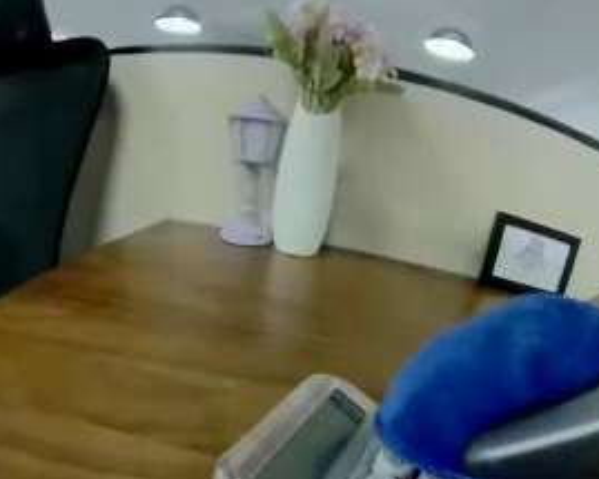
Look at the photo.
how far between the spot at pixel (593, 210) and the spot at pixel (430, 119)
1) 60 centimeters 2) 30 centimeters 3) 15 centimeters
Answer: 2) 30 centimeters
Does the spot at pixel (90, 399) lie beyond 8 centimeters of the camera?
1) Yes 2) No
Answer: 1) Yes
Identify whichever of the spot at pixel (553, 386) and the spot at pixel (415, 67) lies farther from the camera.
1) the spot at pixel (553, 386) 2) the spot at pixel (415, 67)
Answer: 2) the spot at pixel (415, 67)
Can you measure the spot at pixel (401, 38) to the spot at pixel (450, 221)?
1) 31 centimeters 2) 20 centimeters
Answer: 1) 31 centimeters
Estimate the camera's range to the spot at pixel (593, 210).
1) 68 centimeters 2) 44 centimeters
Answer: 2) 44 centimeters
